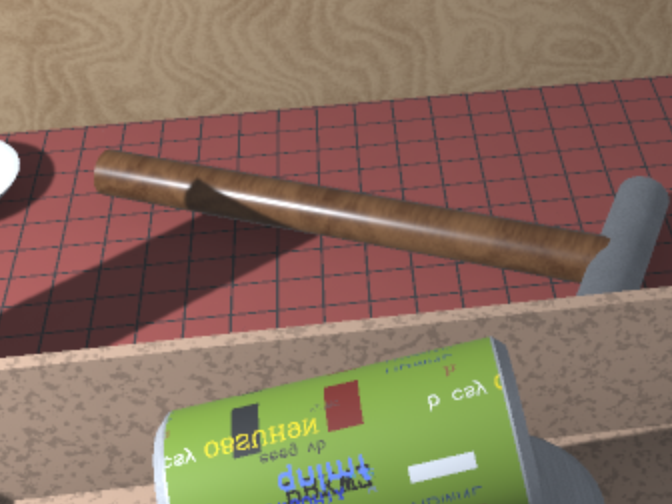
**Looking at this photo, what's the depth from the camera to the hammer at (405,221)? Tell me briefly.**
Around 25.0 inches.

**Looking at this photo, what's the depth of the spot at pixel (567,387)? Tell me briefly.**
Around 20.6 inches.

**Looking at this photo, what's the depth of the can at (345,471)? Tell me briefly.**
Around 16.5 inches.

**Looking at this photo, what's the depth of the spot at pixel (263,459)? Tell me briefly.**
Around 16.7 inches.

